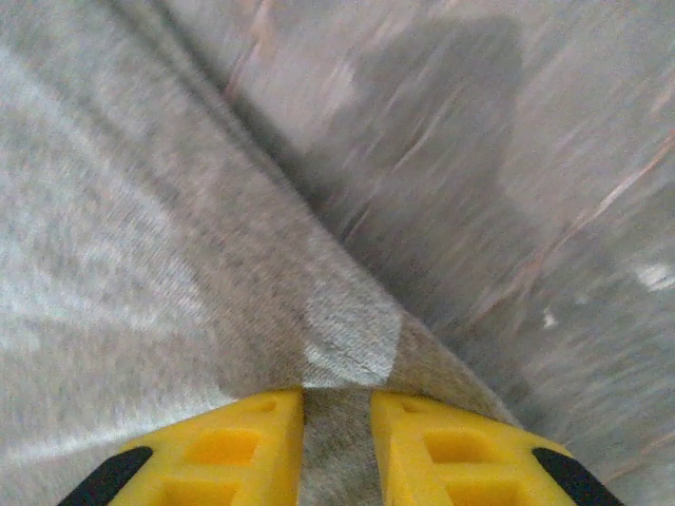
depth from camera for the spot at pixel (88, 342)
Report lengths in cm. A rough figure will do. 10cm.
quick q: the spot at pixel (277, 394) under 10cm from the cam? Yes.
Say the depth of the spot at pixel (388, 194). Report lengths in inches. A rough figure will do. 3in.
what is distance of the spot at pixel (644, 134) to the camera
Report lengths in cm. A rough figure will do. 7cm.
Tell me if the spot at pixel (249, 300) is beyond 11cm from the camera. No.
